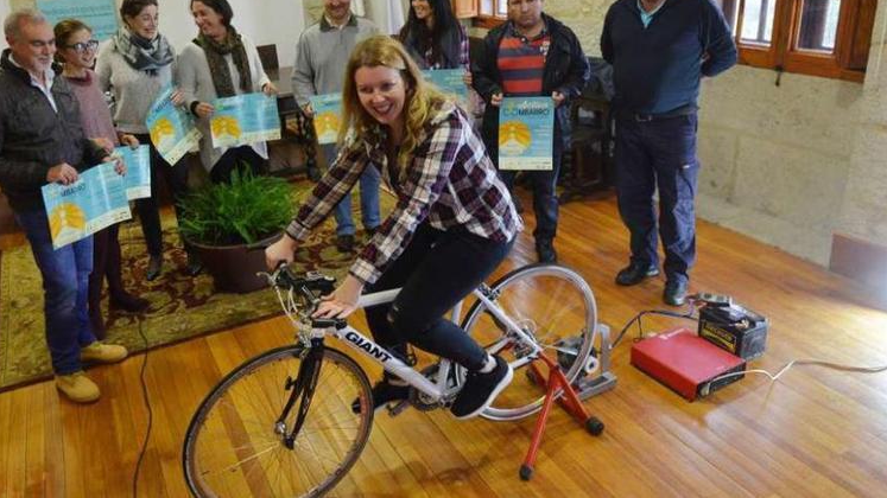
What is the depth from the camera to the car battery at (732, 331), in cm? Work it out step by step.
Opposite edges: (698, 308), (767, 344)
Physical size across the line of sight ≈ 30.1 cm
Size in the image = √((767 − 698)² + (344 − 308)²) = 78 px
Focal length ≈ 710 px
Depth = focal length × physical size / size in the image = 710 × 30.1 / 78 = 274.0 cm
